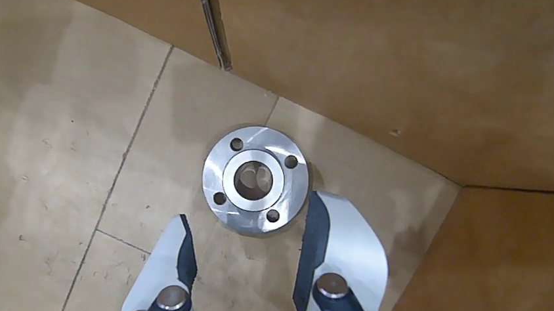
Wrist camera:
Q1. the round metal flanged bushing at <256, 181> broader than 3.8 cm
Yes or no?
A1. yes

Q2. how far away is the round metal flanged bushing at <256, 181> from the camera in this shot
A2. ~6.8 in

